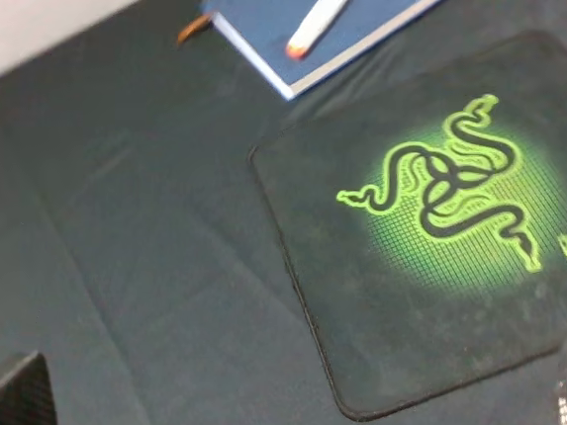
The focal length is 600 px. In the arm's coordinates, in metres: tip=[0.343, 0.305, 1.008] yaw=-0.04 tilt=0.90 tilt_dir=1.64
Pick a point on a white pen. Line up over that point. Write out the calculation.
White pen: pixel (305, 35)
Spot straight below the gripper: below the picture
Error right in the picture: about -0.011 m
Error up in the picture: about 0.370 m
Picture right, in the arm's axes = (cos(yaw), sin(yaw)) = (cos(-0.04), sin(-0.04)) = (0.999, -0.040)
Picture up, in the arm's axes = (-sin(yaw), cos(yaw)) = (0.040, 0.999)
Move = error right * picture right + error up * picture up = -0.011 * (0.999, -0.040) + 0.370 * (0.040, 0.999) = (0.004, 0.370) m
Target = tip + move = (0.343, 0.305) + (0.004, 0.370) = (0.347, 0.675) m
Length of the move = sqrt(0.004^2 + 0.370^2) = 0.370 m
Lined up already (within 0.02 m)? 0.370 >= 0.02, so no
